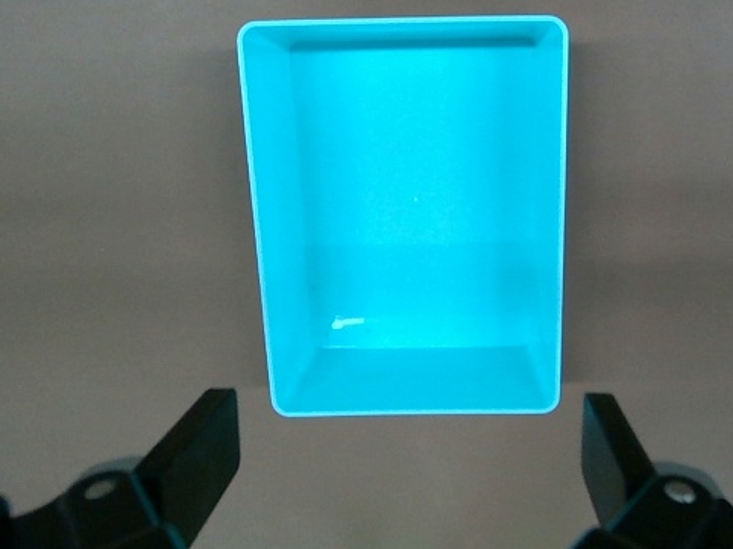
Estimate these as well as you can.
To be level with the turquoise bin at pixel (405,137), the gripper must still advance 15 in.
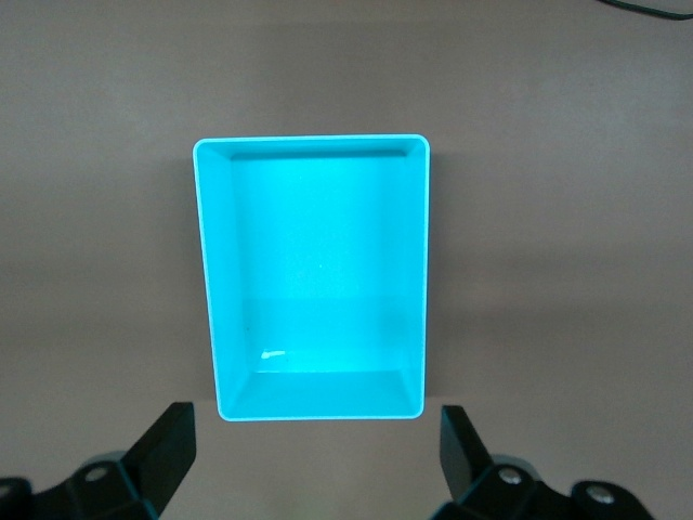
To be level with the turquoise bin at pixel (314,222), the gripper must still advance 15 in.
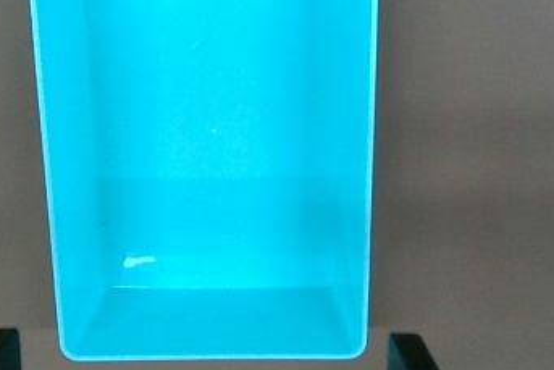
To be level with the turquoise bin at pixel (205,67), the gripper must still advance 15 in.
